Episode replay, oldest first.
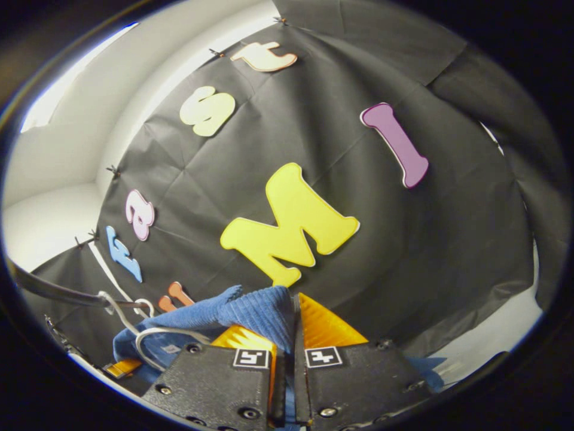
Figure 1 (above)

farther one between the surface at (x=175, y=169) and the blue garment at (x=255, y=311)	The surface at (x=175, y=169).
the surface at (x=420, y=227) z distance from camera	19.0 in.
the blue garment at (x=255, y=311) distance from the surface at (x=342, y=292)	20.1 in.
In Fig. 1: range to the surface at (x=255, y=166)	20.4 in.
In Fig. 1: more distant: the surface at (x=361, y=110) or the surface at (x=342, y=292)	The surface at (x=342, y=292).
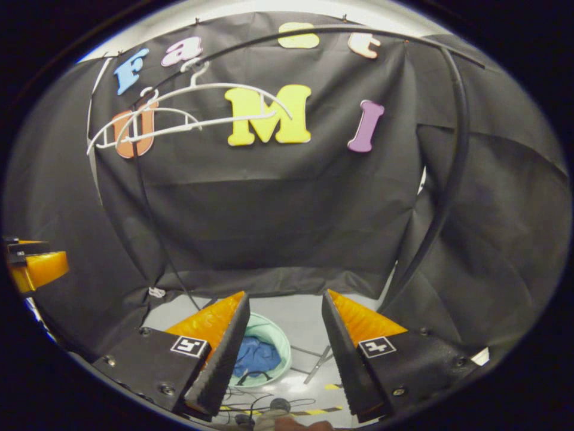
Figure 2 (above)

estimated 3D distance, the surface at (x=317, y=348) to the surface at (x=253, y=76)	59.5 in.
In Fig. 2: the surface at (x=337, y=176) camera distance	34.5 in.
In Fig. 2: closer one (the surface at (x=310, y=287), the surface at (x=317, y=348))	The surface at (x=317, y=348).
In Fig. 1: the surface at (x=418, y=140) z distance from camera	17.2 in.
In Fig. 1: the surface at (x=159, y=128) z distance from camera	22.8 in.
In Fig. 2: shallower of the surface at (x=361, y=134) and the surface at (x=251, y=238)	The surface at (x=361, y=134).
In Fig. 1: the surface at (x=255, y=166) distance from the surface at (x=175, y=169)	12.1 in.
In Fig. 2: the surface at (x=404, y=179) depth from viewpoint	32.9 in.
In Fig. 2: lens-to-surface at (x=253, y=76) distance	22.3 in.
